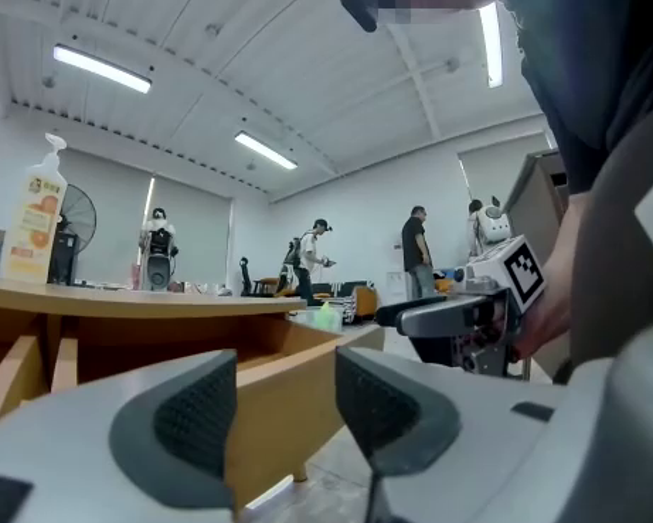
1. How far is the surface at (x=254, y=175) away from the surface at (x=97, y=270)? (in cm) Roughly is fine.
344 cm
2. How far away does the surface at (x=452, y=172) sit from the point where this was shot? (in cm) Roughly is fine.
Depth: 308 cm.
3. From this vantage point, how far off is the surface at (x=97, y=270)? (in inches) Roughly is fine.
About 83 in.
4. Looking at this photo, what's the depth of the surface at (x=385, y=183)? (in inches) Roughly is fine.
Close to 143 in.
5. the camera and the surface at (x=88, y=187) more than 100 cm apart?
Yes
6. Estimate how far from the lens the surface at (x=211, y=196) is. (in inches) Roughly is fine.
Depth: 156 in.
